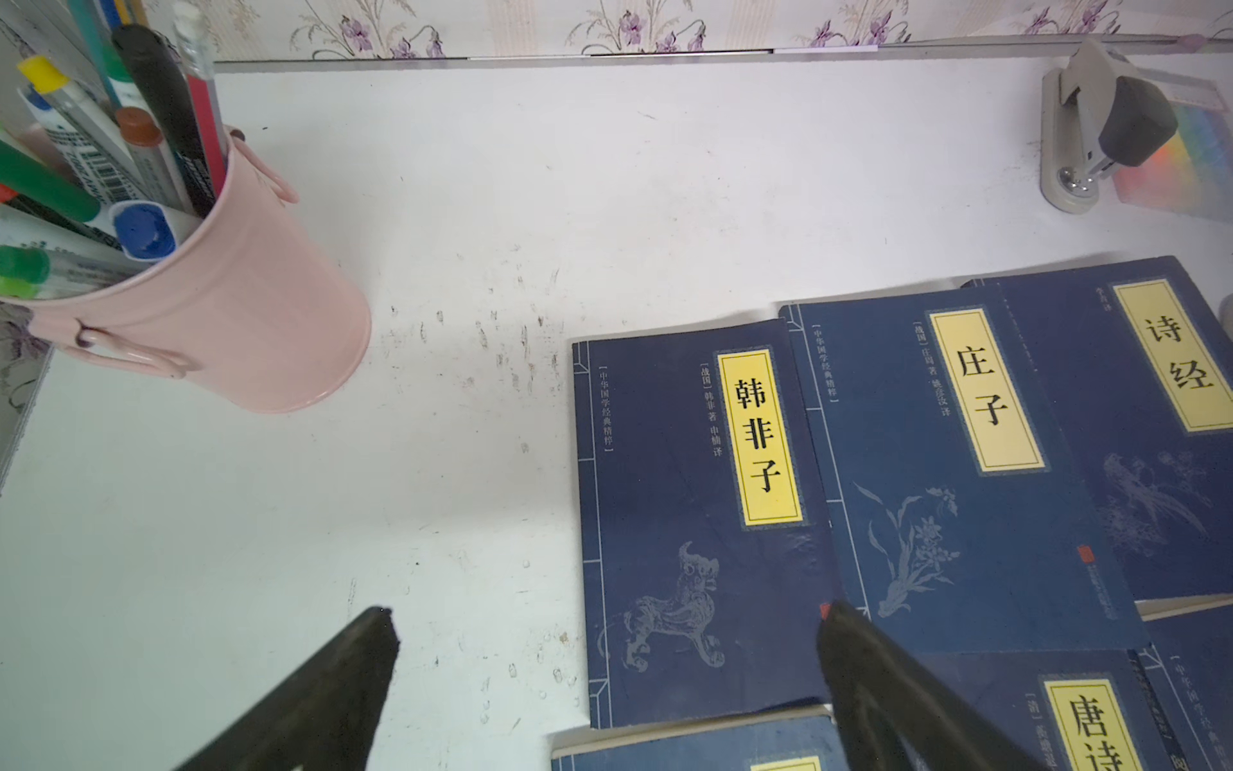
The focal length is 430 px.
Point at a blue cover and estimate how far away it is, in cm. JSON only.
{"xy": [978, 563], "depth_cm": 21.7}
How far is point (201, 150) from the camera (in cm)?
16.4
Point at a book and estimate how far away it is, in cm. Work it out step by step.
Pixel: (708, 552)
Opposite edges: (583, 535), (826, 509)
Size in pixels = √((826 − 583)² + (535 − 509)²) = 244 px
Real size ≈ 12.8 cm
Depth = focal length × real size ÷ size in pixels = 430 × 12.8 ÷ 244 = 22.6 cm
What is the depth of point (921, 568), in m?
0.22
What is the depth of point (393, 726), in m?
0.20
